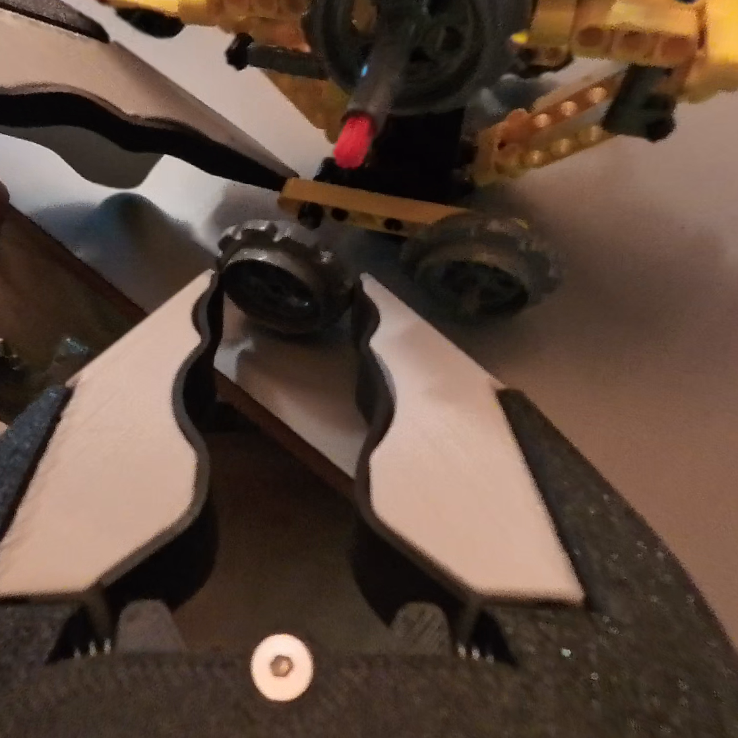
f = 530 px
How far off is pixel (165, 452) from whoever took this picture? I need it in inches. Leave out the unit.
3

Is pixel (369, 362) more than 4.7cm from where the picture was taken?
yes

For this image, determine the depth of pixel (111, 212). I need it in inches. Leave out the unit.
7

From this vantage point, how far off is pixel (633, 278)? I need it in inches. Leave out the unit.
7

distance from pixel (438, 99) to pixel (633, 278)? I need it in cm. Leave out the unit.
10

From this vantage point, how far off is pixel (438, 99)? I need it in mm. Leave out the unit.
99

